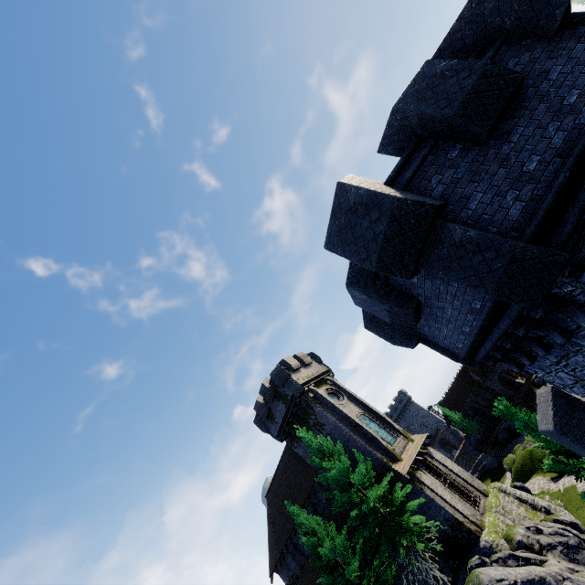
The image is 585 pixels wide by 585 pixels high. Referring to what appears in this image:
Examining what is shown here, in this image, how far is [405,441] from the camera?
26859 millimetres

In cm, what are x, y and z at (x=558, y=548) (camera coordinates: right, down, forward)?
(1624, 1568, 1789)

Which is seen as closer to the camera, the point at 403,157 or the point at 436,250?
the point at 436,250

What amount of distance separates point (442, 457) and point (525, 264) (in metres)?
28.4

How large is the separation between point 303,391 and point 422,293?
2422cm

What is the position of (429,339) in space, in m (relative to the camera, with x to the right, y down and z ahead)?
(4.27, 1.47, 9.14)

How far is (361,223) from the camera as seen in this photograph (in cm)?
531

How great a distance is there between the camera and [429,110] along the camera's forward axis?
5305 mm

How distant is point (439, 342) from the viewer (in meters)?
8.76

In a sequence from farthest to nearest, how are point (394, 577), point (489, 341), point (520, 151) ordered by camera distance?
point (394, 577), point (489, 341), point (520, 151)

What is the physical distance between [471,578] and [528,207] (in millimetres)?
21569

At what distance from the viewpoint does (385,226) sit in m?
5.04

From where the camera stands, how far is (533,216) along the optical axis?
439 cm

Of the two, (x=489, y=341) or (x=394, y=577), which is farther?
(x=394, y=577)

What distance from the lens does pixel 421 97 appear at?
5.50m

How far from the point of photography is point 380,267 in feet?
17.6

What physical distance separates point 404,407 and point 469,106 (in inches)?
3260

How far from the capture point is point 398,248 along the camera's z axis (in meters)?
5.11

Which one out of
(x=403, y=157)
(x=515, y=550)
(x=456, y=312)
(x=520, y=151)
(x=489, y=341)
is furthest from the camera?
(x=515, y=550)

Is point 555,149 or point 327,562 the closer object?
point 555,149

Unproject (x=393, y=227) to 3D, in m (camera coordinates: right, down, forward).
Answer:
(1.72, -1.12, 4.99)

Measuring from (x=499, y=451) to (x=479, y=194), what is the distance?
58.9 metres

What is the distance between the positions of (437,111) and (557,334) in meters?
4.53
